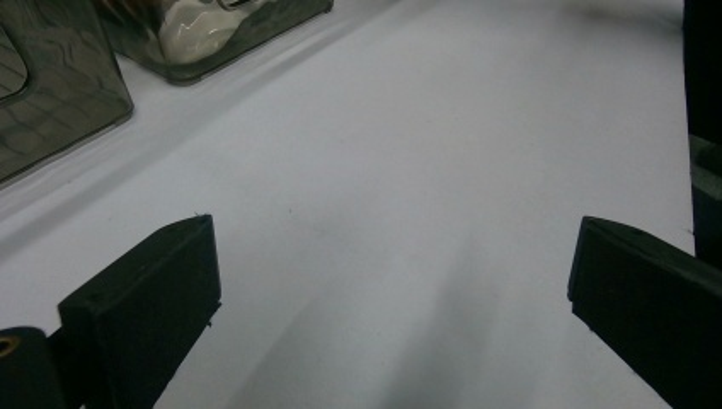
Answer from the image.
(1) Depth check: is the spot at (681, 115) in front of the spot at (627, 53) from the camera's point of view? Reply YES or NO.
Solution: YES
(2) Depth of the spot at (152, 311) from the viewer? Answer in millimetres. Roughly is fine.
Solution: 63 millimeters
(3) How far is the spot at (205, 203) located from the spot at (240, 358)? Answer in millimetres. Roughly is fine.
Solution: 67 millimeters
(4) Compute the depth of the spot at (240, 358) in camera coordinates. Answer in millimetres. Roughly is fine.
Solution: 118 millimeters
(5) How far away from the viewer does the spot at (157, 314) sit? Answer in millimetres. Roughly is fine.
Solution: 65 millimeters
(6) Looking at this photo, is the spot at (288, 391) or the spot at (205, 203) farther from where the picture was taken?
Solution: the spot at (205, 203)
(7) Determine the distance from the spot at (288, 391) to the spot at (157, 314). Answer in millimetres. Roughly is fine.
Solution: 64 millimeters
